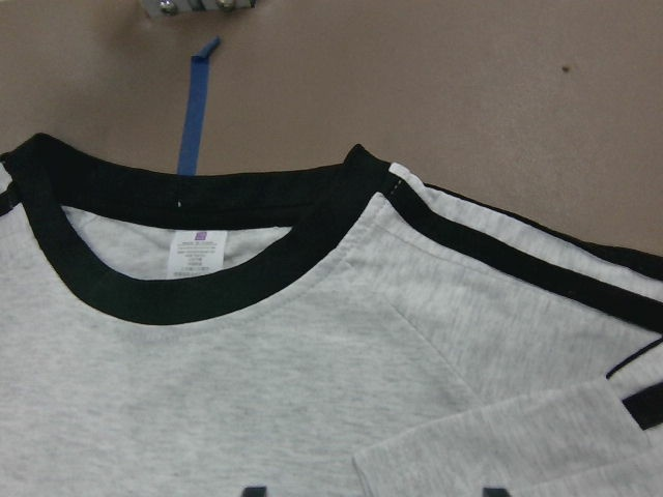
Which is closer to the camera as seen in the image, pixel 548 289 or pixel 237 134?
pixel 548 289

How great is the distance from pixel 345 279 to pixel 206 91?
0.128m

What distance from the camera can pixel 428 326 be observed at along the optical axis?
0.654 ft

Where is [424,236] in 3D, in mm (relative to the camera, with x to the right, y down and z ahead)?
(40, -5, 211)

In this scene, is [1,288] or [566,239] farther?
[1,288]

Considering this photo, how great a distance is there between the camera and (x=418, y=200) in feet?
0.703

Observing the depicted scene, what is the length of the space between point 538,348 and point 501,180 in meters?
0.076

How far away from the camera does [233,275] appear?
0.217 meters

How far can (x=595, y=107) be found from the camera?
0.225 m

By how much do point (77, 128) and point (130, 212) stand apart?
65mm

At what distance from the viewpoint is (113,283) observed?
8.77 inches

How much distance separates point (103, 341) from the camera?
8.49 inches

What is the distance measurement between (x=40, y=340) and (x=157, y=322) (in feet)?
0.186

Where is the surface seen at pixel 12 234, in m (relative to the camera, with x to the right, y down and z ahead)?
(-0.158, -0.006, 0.235)

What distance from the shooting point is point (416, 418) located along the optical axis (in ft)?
0.619

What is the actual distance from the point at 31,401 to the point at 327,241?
0.488 ft

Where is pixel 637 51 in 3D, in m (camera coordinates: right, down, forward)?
(0.148, -0.095, 0.232)

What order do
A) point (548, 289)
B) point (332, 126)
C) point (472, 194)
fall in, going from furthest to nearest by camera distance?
1. point (332, 126)
2. point (472, 194)
3. point (548, 289)

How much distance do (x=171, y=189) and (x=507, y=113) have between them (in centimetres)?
16.7

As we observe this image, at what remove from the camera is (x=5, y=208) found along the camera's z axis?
9.38 inches

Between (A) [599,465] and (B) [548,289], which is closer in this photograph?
(A) [599,465]

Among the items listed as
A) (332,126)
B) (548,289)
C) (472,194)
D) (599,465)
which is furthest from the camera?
(332,126)

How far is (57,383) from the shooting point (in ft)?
0.696
